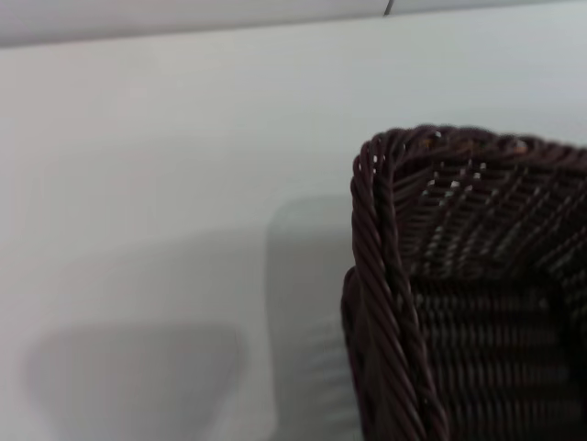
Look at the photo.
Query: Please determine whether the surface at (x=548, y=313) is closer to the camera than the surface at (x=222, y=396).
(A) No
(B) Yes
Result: A
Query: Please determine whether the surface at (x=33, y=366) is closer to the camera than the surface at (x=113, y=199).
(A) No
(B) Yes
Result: B
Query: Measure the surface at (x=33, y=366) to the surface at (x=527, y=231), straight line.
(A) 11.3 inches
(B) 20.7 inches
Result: A
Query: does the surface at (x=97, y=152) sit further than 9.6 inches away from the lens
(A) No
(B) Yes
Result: B
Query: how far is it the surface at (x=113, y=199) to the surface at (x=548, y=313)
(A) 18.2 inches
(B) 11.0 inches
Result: B
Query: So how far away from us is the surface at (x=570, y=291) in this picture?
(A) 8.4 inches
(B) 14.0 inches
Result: B
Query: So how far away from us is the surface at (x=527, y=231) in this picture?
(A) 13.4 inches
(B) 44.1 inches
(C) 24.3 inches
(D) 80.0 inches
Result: A
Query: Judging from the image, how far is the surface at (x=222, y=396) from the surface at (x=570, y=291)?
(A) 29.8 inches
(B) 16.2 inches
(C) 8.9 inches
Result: C
